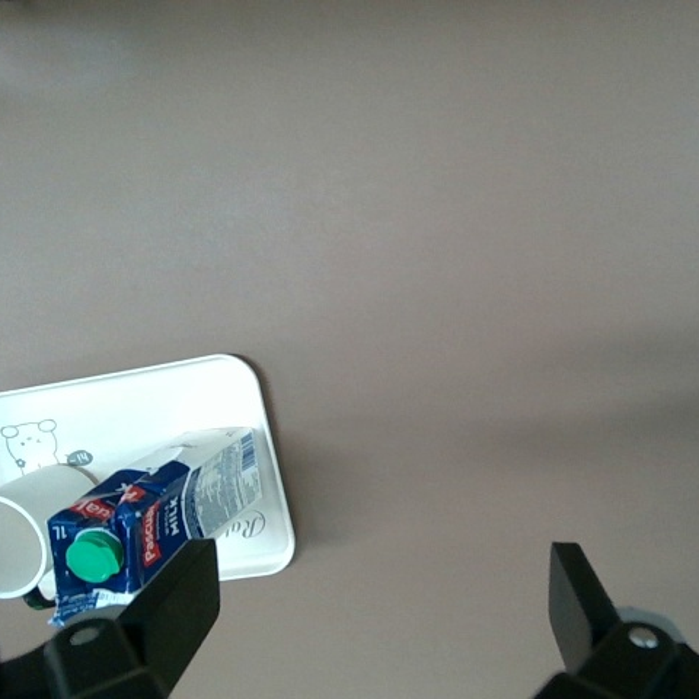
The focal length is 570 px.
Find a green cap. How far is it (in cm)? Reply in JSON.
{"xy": [95, 554], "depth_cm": 34.5}
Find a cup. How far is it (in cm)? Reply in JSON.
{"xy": [5, 554], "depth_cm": 52.2}
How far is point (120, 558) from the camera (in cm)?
34.8
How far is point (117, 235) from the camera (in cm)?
51.5
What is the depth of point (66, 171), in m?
0.510
